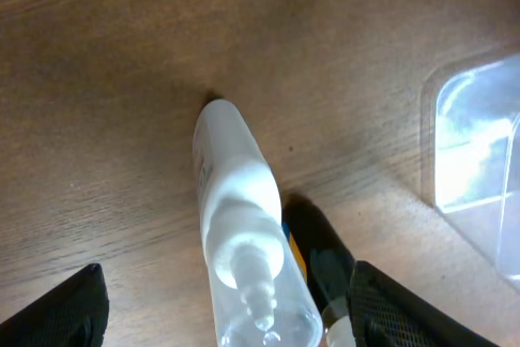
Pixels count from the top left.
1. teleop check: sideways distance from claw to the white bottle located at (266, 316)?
1.1 centimeters right, roughly.
